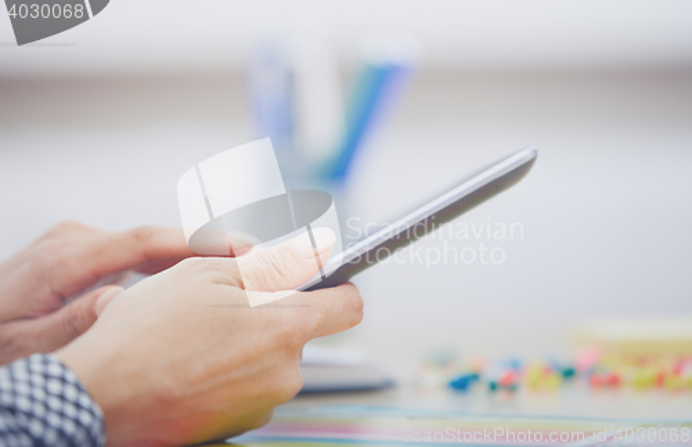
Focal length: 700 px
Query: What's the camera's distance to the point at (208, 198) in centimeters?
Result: Estimated at 49.7 centimeters.
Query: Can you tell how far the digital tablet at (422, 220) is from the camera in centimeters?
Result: About 39.1 centimeters.
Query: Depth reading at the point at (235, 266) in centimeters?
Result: It's 39.7 centimeters away.
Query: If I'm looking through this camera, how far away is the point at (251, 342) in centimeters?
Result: 37.1 centimeters or so.
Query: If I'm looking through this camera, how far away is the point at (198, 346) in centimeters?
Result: Close to 35.7 centimeters.
